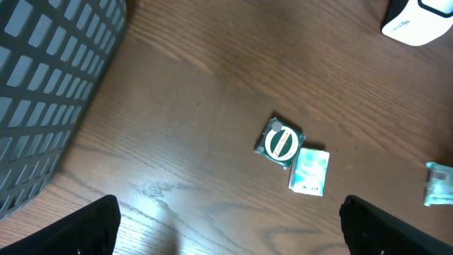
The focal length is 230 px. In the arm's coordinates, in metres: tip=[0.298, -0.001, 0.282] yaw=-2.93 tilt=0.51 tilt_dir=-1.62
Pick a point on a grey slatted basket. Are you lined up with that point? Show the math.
Grey slatted basket: pixel (61, 35)
Spot straight below the gripper: (202, 154)
Gap right in the picture ≈ -0.138 m
Gap up in the picture ≈ 0.122 m
Picture right, in the arm's axes = (cos(yaw), sin(yaw)) = (cos(-2.93), sin(-2.93)) = (-0.978, -0.210)
Picture up, in the arm's axes = (-sin(yaw), cos(yaw)) = (0.210, -0.978)
Move = gap right * picture right + gap up * picture up = -0.138 * (-0.978, -0.210) + 0.122 * (0.210, -0.978) = (0.161, -0.090) m
Target = tip + move = (0.298, -0.001) + (0.161, -0.090) = (0.459, -0.091) m
Length of the move = sqrt(0.161^2 + (-0.090)^2) = 0.184 m
Lined up (within 0.02 m)? 0.184 >= 0.02, so no
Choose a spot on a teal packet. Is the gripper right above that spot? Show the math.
Teal packet: pixel (307, 179)
Spot straight below the gripper: (202, 154)
Gap right in the picture ≈ 0.170 m
Gap up in the picture ≈ -0.040 m
Picture right, in the arm's axes = (cos(yaw), sin(yaw)) = (cos(-2.93), sin(-2.93)) = (-0.978, -0.210)
Picture up, in the arm's axes = (-sin(yaw), cos(yaw)) = (0.210, -0.978)
Move = gap right * picture right + gap up * picture up = 0.170 * (-0.978, -0.210) + (-0.040) * (0.210, -0.978) = (-0.175, 0.003) m
Target = tip + move = (0.298, -0.001) + (-0.175, 0.003) = (0.123, 0.002) m
Length of the move = sqrt((-0.175)^2 + 0.003^2) = 0.175 m
Lined up (within 0.02 m)? 0.175 >= 0.02, so no
